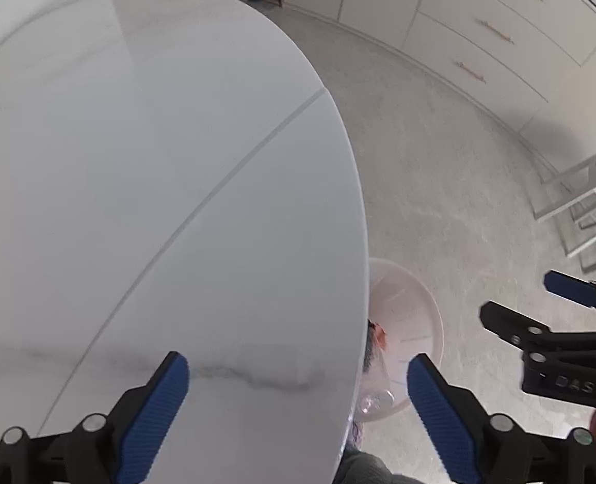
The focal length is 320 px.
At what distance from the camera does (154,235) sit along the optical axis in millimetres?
261

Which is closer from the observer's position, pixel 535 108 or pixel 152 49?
pixel 152 49

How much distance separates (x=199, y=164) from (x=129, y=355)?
0.184m

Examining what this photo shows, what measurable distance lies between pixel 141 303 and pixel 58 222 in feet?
0.448

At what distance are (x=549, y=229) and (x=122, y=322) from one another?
5.712 ft

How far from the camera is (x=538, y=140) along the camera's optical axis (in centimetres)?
132.1

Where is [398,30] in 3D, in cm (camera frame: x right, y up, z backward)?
(53.3, 116.9, -139.4)

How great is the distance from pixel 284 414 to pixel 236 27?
0.483 metres

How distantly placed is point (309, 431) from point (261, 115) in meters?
0.302

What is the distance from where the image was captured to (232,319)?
0.792ft

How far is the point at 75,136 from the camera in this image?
0.974 ft

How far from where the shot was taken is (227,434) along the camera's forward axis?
0.208 m

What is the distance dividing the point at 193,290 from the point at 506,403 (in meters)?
1.265

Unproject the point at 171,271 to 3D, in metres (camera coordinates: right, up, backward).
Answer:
(-0.105, -0.023, -0.251)

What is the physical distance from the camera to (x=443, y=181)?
123.8cm

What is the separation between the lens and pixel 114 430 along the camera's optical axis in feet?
0.218

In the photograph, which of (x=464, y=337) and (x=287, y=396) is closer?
(x=287, y=396)

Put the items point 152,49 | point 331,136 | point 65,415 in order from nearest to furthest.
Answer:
point 65,415, point 331,136, point 152,49

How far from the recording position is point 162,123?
30.7cm

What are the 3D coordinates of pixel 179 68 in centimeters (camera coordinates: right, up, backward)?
(-14.7, 22.3, -34.1)

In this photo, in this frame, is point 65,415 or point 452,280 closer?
point 65,415

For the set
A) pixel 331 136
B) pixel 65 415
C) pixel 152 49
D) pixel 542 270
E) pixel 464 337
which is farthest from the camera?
pixel 542 270

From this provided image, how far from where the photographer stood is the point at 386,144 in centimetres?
127.4
